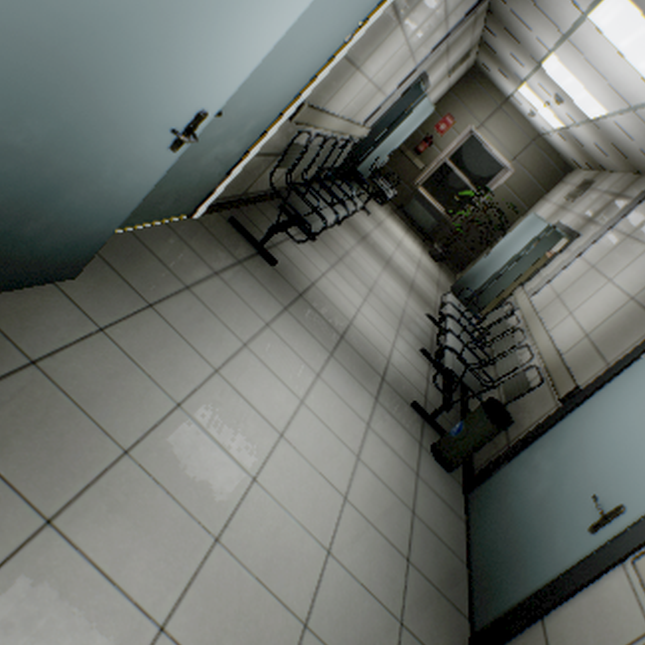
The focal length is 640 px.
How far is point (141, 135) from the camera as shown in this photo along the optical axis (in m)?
2.43

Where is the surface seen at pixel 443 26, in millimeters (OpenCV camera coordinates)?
(1316, -3189, 6716)

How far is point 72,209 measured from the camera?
2500mm

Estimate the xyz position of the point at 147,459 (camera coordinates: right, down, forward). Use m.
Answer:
(-0.70, 0.55, 2.62)

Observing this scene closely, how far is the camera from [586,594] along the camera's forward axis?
9.84 feet

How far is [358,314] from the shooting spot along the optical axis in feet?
20.5

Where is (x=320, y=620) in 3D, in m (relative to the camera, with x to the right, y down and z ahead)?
(0.00, 1.24, 2.68)

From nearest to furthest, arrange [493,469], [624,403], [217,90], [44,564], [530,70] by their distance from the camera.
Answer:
[44,564], [217,90], [624,403], [493,469], [530,70]

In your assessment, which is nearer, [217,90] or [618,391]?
[217,90]

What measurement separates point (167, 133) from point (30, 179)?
0.63 metres

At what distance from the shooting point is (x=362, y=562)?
3211mm

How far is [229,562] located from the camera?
2.53 m

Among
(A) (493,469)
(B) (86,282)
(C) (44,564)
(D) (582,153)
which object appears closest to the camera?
(C) (44,564)

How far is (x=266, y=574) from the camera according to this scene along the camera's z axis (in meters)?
2.64

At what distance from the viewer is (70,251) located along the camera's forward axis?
110 inches

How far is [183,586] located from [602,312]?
4579mm

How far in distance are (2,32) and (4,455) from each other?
4.28 ft

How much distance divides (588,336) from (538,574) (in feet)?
8.66

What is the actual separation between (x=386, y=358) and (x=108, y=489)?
382 cm

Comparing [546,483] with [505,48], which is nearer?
[546,483]

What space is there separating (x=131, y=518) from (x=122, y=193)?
51.7 inches

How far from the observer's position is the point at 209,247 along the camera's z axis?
4.68 meters

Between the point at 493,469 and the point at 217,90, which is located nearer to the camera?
the point at 217,90
